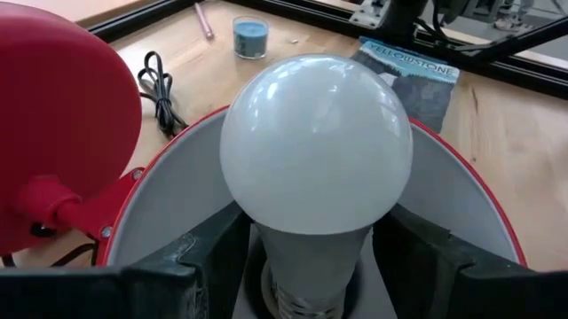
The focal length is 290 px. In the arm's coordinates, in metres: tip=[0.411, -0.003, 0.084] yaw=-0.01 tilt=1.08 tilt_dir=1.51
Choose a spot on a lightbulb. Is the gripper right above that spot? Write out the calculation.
Lightbulb: pixel (316, 151)
Spot straight below the gripper: (312, 211)
Offset right in the picture ≈ -0.008 m
Offset up in the picture ≈ -0.014 m, after correcting for the viewing angle (in raw pixels, the point is above the landing spot)
Picture right, in the arm's axes = (cos(yaw), sin(yaw)) = (cos(-0.01), sin(-0.01)) = (1.000, -0.010)
Picture up, in the arm's axes = (-sin(yaw), cos(yaw)) = (0.010, 1.000)
Move = offset right × picture right + offset up × picture up = -0.008 × (1.000, -0.010) + (-0.014) × (0.010, 1.000) = (-0.008, -0.014) m
Target = tip + move = (0.411, -0.003) + (-0.008, -0.014) = (0.403, -0.017) m
Length of the move = √((-0.008)² + (-0.014)²) = 0.016 m
Lined up (within 0.02 m)? 0.016 < 0.02, so yes
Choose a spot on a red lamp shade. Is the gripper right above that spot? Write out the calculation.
Red lamp shade: pixel (445, 185)
Spot straight below the gripper: (312, 211)
Offset right in the picture ≈ 0.054 m
Offset up in the picture ≈ 0.012 m
Picture right, in the arm's axes = (cos(yaw), sin(yaw)) = (cos(-0.01), sin(-0.01)) = (1.000, -0.010)
Picture up, in the arm's axes = (-sin(yaw), cos(yaw)) = (0.010, 1.000)
Move = offset right × picture right + offset up × picture up = 0.054 × (1.000, -0.010) + 0.012 × (0.010, 1.000) = (0.054, 0.011) m
Target = tip + move = (0.411, -0.003) + (0.054, 0.011) = (0.465, 0.008) m
Length of the move = √(0.054² + 0.011²) = 0.055 m
Lined up (within 0.02 m)? 0.055 ≥ 0.02, so no
